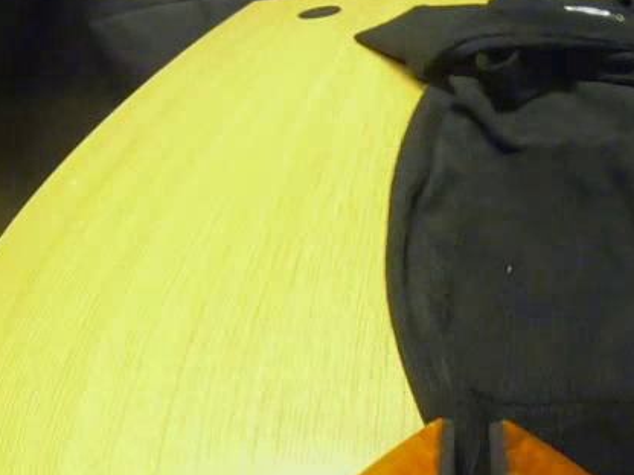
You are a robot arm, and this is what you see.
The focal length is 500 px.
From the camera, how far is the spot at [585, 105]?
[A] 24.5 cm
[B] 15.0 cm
[A] 24.5 cm

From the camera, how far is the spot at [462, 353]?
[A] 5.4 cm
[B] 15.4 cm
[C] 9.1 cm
[B] 15.4 cm

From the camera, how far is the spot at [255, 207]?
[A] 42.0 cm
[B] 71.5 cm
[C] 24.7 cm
[C] 24.7 cm

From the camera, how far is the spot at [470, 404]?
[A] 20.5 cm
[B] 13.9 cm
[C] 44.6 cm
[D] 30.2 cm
[B] 13.9 cm

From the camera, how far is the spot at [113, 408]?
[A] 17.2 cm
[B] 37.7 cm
[A] 17.2 cm

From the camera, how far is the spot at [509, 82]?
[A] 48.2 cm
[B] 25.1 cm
[B] 25.1 cm

